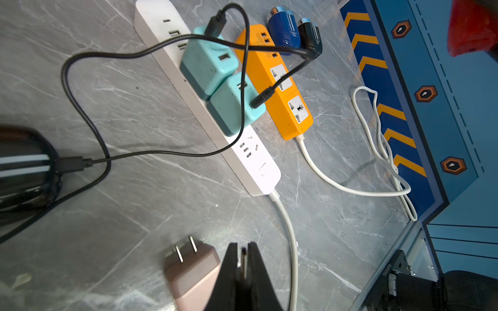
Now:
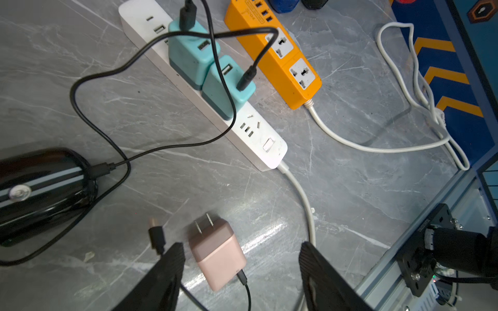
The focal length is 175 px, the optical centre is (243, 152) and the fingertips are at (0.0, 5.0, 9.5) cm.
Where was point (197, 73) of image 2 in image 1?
[211, 83]
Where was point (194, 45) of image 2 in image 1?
[215, 54]
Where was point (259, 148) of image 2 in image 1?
[255, 171]
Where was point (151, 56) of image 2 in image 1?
[160, 56]
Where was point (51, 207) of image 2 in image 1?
out of view
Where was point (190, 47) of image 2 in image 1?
[211, 54]
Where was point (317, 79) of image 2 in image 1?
[310, 117]
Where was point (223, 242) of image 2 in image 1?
[208, 273]
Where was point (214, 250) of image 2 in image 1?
[198, 282]
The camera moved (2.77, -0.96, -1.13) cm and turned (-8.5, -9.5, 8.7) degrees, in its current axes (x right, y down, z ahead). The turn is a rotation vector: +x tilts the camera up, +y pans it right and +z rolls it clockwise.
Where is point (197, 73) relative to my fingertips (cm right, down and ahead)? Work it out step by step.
In image 1: (211, 83)
Lens distortion: small
Without the rotation = (211, 83) rotated by (8.5, 9.5, -8.7) degrees = (227, 57)
Shift in x = 227 - 197 = 30 px
Pixels from centre = 227 - 243 = -16 px
Depth = (focal length * move right - pixels from centre * move ahead) / shift = (175 * 2.77 - (-16) * (-1.13)) / 30 = (484.75 - 18.08) / 30 = 466.67 / 30 = 15.6 cm
Right of the camera ≈ -4.1 cm
Down from the camera ≈ -6.6 cm
Offset = (right, down, depth) - fingertips = (-4.1, -6.6, 15.6) - (0.0, 5.0, 9.5) = (-4.1, -11.6, 6.1) cm
Between the fingers? no
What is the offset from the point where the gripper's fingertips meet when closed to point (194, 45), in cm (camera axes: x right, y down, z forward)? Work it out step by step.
In image 1: (215, 54)
Lens distortion: small
Without the rotation = (215, 54) rotated by (8.5, 9.5, -8.7) degrees = (225, 23)
Shift in x = 225 - 194 = 31 px
Pixels from centre = 225 - 243 = -18 px
Depth = (focal length * move right - pixels from centre * move ahead) / shift = (175 * 2.77 - (-18) * (-1.13)) / 31 = (484.75 - 20.34) / 31 = 464.41 / 31 = 15.0 cm
Right of the camera ≈ -4.2 cm
Down from the camera ≈ -8.6 cm
Offset = (right, down, depth) - fingertips = (-4.2, -8.6, 15.0) - (0.0, 5.0, 9.5) = (-4.2, -13.6, 5.5) cm
Between the fingers? no
